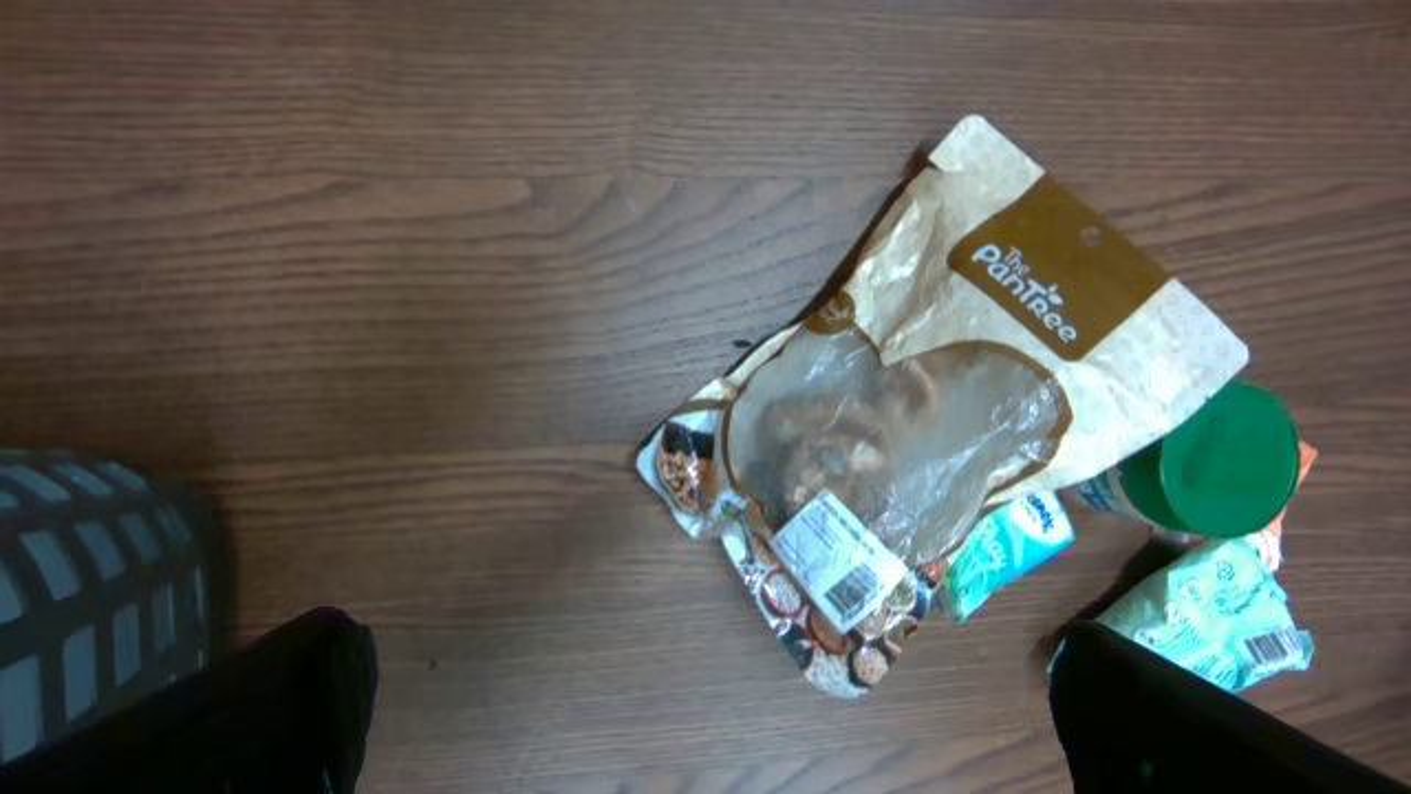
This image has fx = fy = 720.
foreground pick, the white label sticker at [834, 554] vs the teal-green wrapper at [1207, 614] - the white label sticker
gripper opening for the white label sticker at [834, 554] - 4.8 centimeters
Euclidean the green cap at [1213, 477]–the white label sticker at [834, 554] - 15.7 centimeters
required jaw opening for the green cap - 6.8 centimeters
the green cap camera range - 28.7 centimeters
